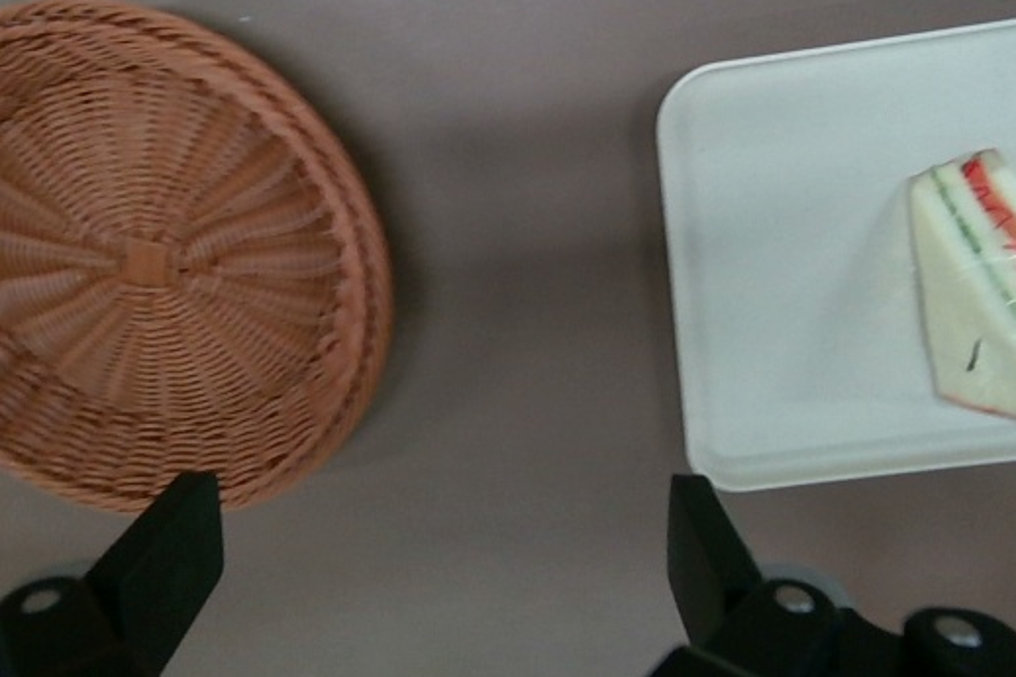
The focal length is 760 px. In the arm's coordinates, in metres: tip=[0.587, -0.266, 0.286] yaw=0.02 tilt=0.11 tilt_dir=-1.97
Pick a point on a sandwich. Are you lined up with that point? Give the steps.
Sandwich: at (1011, 291)
Spot straight below the gripper: (505, 199)
Gap right in the image: about 0.250 m
Gap up in the image: about -0.033 m
Image right, in the arm's axes = (cos(yaw), sin(yaw)) = (cos(0.02), sin(0.02)) = (1.000, 0.020)
Image up, in the arm's axes = (-sin(yaw), cos(yaw)) = (-0.020, 1.000)
Move = gap right * image right + gap up * image up = 0.250 * (1.000, 0.020) + (-0.033) * (-0.020, 1.000) = (0.251, -0.028) m
New position = tip + move = (0.587, -0.266) + (0.251, -0.028) = (0.838, -0.294) m
Length of the move = sqrt(0.251^2 + (-0.028)^2) = 0.253 m
Lined up (within 0.02 m)? 0.253 >= 0.02, so no
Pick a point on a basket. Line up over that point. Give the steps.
Basket: at (122, 252)
Spot straight below the gripper: (505, 199)
Gap right in the image: about -0.222 m
Gap up in the image: about -0.028 m
Image right, in the arm's axes = (cos(yaw), sin(yaw)) = (cos(0.02), sin(0.02)) = (1.000, 0.020)
Image up, in the arm's axes = (-sin(yaw), cos(yaw)) = (-0.020, 1.000)
Move = gap right * image right + gap up * image up = -0.222 * (1.000, 0.020) + (-0.028) * (-0.020, 1.000) = (-0.221, -0.032) m
New position = tip + move = (0.587, -0.266) + (-0.221, -0.032) = (0.366, -0.298) m
Length of the move = sqrt((-0.221)^2 + (-0.032)^2) = 0.223 m
Already lined up (within 0.02 m)? 0.223 >= 0.02, so no
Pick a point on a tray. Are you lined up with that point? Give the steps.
Tray: at (758, 287)
Spot straight below the gripper: (505, 199)
Gap right in the image: about 0.147 m
Gap up in the image: about -0.053 m
Image right, in the arm's axes = (cos(yaw), sin(yaw)) = (cos(0.02), sin(0.02)) = (1.000, 0.020)
Image up, in the arm's axes = (-sin(yaw), cos(yaw)) = (-0.020, 1.000)
Move = gap right * image right + gap up * image up = 0.147 * (1.000, 0.020) + (-0.053) * (-0.020, 1.000) = (0.148, -0.050) m
New position = tip + move = (0.587, -0.266) + (0.148, -0.050) = (0.735, -0.316) m
Length of the move = sqrt(0.148^2 + (-0.050)^2) = 0.156 m
Lined up (within 0.02 m)? 0.156 >= 0.02, so no
